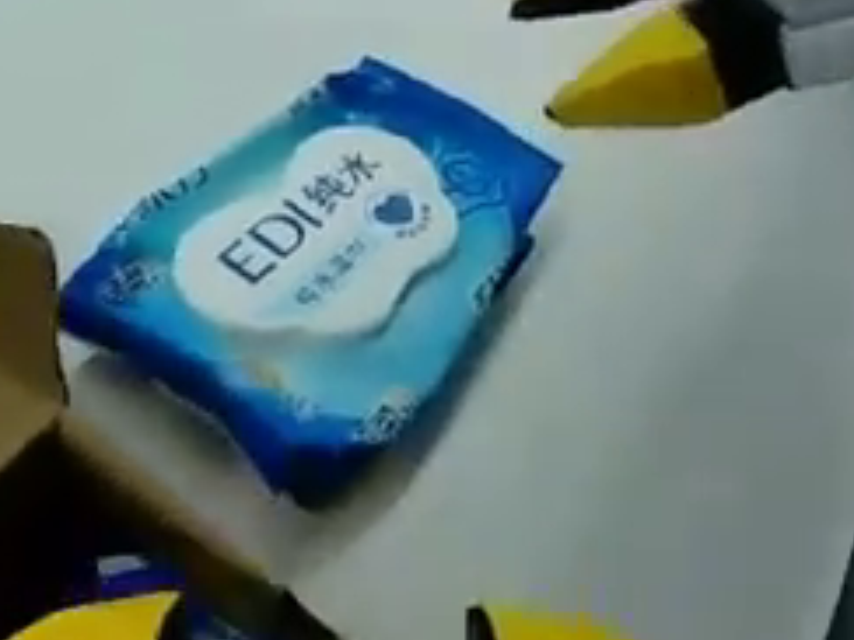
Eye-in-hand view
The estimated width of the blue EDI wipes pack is 11.2cm.
